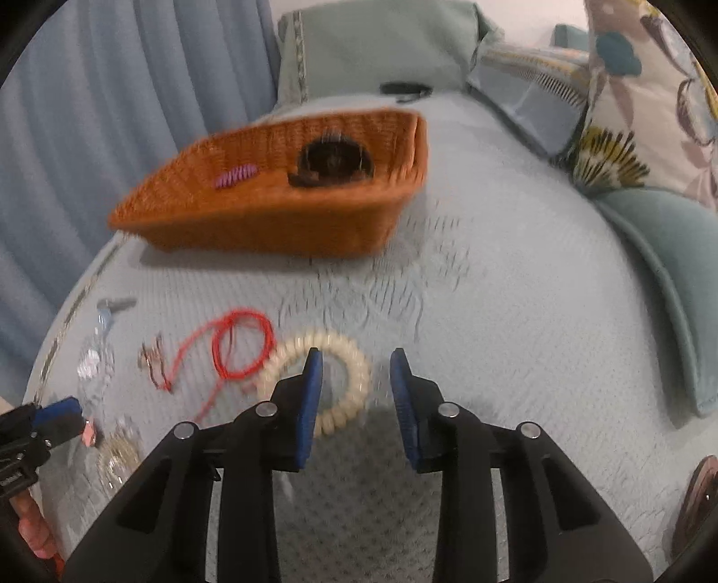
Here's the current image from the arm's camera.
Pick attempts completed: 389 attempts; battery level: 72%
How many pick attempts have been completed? 389 attempts
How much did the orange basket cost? I can't tell what the basket cost from a photo.
Is the purple coil at (236, 176) nearer the camera than the wicker basket at (278, 220) is? Nope
Work out how far the purple coil at (236, 176) is from the wicker basket at (278, 220). Use a full sentence. Going straight from the purple coil at (236, 176) to the wicker basket at (278, 220) covers 169 millimetres.
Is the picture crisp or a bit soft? The picture is a bit soft and grainy, with fine details blurred.
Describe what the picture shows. A gripper with blue-tipped jaws is over a pale bedspread, with a cream ring, a red cord and other small items in front of an orange basket, and cushions and a blue-grey curtain around them.
How far away does point (455, 193) sit from the point where this was shot? Use a full sentence. Point (455, 193) is at a depth of 235 millimetres.
